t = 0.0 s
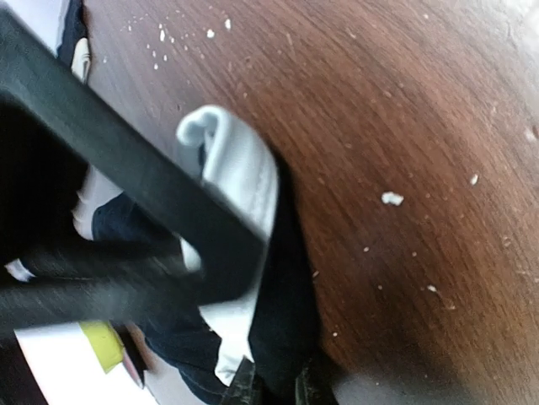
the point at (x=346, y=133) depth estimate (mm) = 65
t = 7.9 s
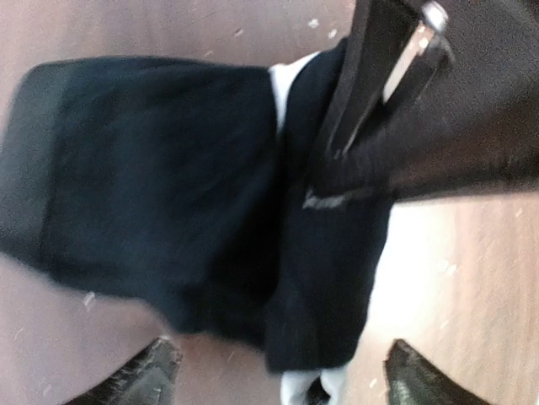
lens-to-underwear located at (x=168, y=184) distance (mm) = 88
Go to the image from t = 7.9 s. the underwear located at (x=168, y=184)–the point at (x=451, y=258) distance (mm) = 130
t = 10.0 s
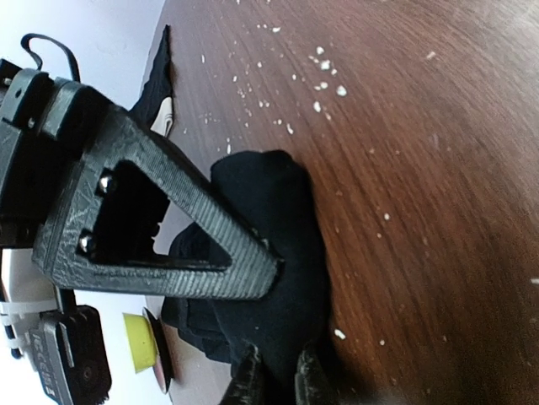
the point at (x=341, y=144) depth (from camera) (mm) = 95
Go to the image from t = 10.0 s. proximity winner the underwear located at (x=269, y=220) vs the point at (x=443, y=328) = point at (x=443, y=328)
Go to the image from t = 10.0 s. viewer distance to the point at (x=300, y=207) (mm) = 104
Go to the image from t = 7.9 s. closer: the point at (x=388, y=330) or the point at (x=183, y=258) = point at (x=183, y=258)
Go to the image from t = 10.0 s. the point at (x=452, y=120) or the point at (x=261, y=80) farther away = point at (x=261, y=80)
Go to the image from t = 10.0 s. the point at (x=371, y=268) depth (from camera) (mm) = 87
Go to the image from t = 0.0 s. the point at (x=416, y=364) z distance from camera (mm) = 66
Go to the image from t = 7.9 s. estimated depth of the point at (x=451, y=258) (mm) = 121
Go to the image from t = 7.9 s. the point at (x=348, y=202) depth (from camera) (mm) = 84
